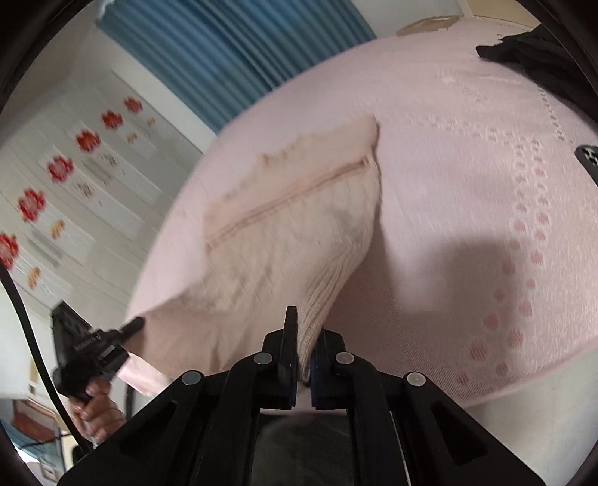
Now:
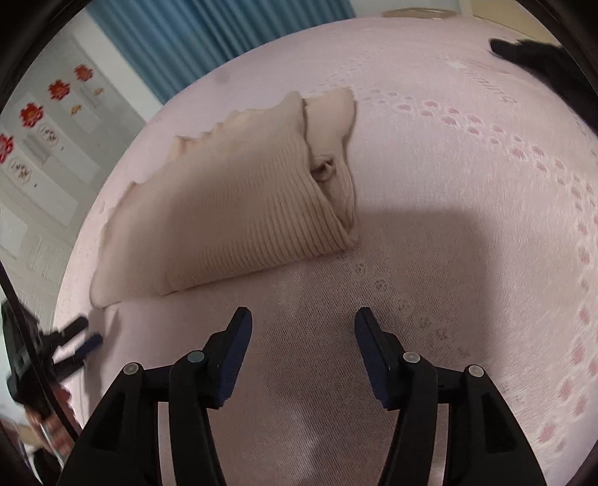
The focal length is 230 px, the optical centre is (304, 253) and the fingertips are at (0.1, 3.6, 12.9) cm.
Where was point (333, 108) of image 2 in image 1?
[364, 128]
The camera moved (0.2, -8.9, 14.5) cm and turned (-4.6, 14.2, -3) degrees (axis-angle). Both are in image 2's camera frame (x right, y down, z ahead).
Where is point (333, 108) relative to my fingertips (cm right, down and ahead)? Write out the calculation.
Match in image 1: (364, 128)
Lens distortion: too large to triangulate
Estimated depth ≈ 20.6 cm
Right of the camera ≈ 3.1 cm
Down from the camera ≈ -15.3 cm
From the fingertips = (right, down, depth) - fingertips = (3.1, -15.3, 20.6) - (0.1, 3.6, 12.9) = (3.0, -18.9, 7.7) cm
Would the fingertips close on that exact spot? no
